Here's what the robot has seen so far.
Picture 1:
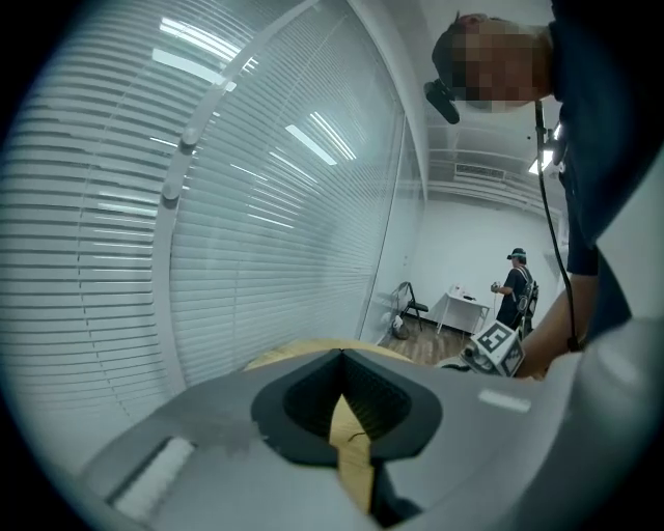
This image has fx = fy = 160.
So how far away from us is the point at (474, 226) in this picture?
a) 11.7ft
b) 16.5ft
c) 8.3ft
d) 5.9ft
c) 8.3ft
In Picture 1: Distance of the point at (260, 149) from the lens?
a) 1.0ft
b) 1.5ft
a) 1.0ft
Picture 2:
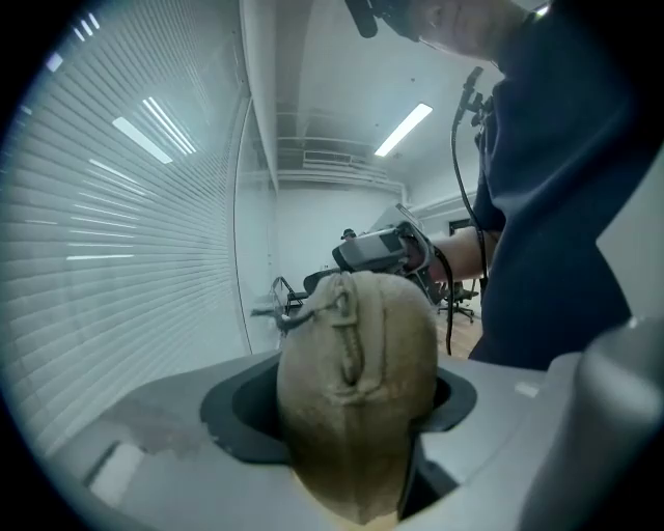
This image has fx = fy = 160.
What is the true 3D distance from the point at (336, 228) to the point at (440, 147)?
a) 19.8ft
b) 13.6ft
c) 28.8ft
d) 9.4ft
d) 9.4ft
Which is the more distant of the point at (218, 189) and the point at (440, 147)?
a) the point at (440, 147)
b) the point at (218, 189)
a) the point at (440, 147)
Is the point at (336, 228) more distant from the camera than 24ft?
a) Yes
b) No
b) No
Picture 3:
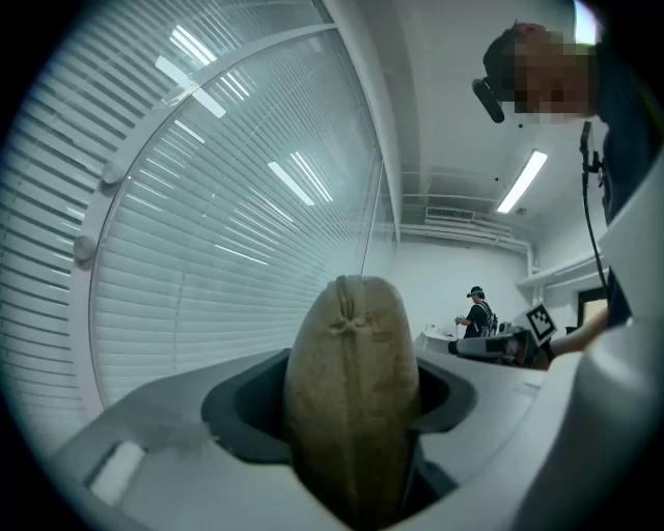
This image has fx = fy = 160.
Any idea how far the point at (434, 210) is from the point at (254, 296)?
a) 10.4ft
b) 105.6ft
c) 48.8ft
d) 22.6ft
a) 10.4ft
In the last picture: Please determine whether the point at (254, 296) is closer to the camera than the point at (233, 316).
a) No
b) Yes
a) No
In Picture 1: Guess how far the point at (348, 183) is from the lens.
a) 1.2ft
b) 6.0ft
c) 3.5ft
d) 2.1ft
d) 2.1ft
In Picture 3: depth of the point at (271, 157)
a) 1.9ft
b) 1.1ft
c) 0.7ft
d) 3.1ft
b) 1.1ft
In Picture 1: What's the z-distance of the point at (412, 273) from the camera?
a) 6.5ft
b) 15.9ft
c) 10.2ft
c) 10.2ft
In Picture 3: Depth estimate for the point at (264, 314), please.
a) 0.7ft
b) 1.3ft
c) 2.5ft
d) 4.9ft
b) 1.3ft
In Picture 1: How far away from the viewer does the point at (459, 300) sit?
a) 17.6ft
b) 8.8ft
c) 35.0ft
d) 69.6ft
b) 8.8ft
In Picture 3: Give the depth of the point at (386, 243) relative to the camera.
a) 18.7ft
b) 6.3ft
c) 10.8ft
b) 6.3ft
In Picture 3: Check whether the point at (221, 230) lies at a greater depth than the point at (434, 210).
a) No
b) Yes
a) No
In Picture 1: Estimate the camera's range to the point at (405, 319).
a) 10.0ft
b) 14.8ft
a) 10.0ft
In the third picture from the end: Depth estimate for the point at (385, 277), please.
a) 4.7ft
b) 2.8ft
a) 4.7ft
